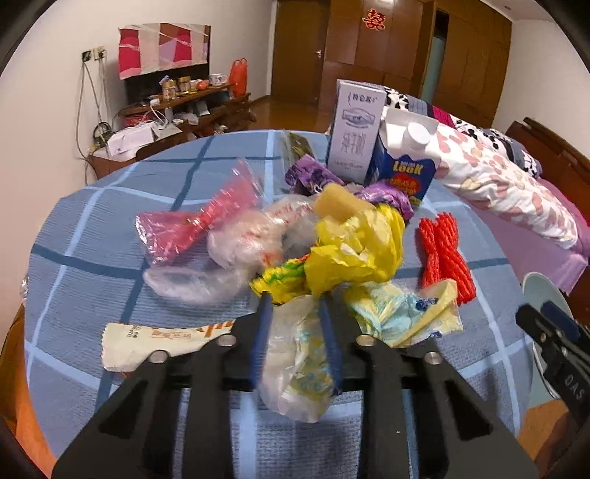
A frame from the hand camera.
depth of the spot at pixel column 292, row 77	303.4 centimetres
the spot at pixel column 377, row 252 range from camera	10.1 centimetres
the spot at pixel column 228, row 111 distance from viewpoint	159.5 centimetres
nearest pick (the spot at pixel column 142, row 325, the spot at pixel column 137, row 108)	The spot at pixel column 142, row 325
